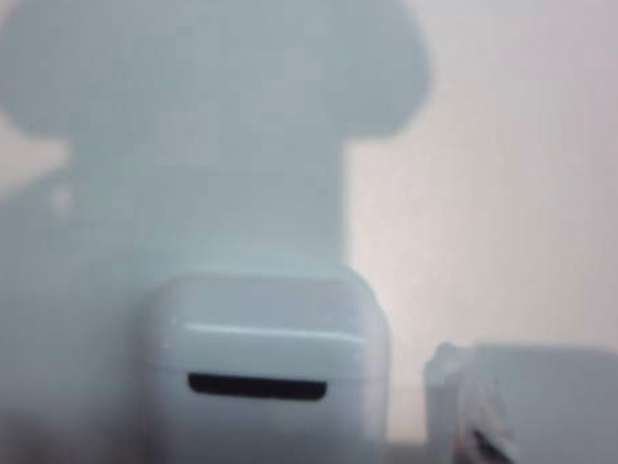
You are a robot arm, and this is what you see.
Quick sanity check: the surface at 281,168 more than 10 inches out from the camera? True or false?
False
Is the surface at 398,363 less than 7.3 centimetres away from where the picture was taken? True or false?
False
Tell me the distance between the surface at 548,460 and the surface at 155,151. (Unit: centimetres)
Close to 9.6 centimetres.
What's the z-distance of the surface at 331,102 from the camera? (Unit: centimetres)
Its depth is about 11.6 centimetres.
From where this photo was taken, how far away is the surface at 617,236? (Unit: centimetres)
That's 11.8 centimetres.
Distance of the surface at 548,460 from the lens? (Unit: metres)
Estimated at 0.122 metres.
